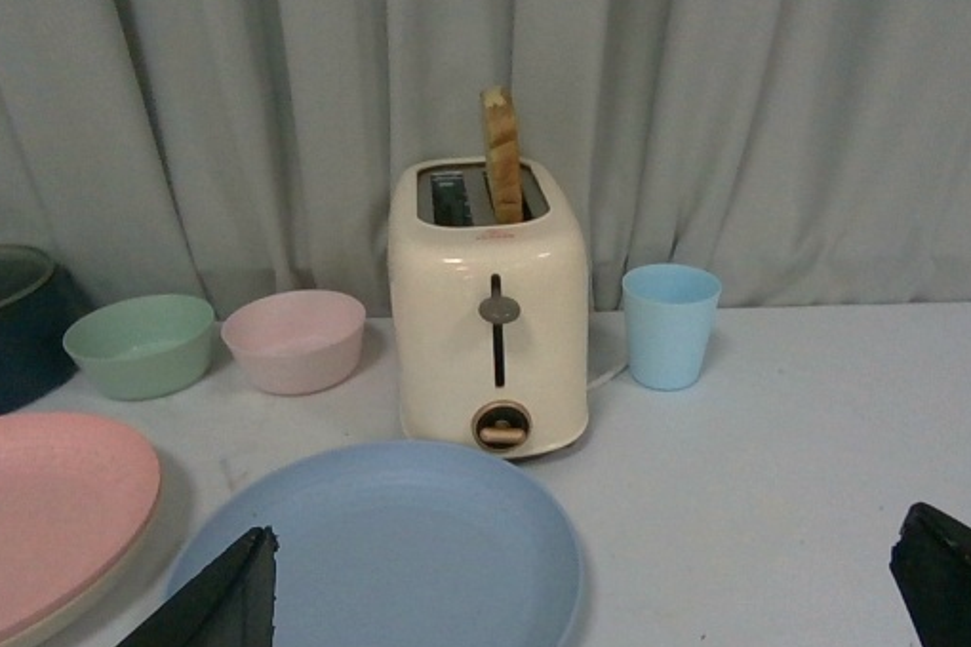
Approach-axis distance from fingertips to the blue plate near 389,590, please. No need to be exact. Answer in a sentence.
Looking down the gripper's axis, the fingertips are behind the blue plate near 389,590 by 231 millimeters.
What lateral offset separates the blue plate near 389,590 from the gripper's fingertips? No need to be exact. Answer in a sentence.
Seen from the wrist camera, the blue plate near 389,590 is offset from the fingertips by 69 millimeters to the left.
